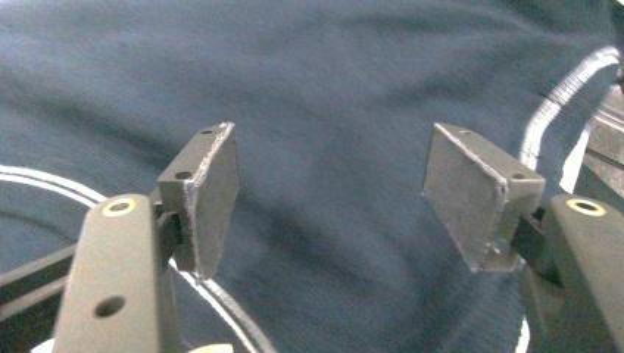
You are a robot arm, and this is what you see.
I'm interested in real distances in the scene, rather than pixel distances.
point-to-point distance pixel (380,134)–pixel (234,215):
9.7 centimetres
point-to-point distance pixel (147,58)–pixel (323,102):
11.5 centimetres
point-to-point distance pixel (411,215)–pixel (358,233):
3.1 centimetres
pixel (234,215) observed depth:
16.1 centimetres
depth order pixel (147,58) vs pixel (411,215) - farther:
pixel (147,58)
pixel (323,102) camera depth:
19.9 centimetres
farther one between pixel (358,233) and pixel (119,59):
pixel (119,59)
pixel (380,134) observed depth:
19.1 centimetres
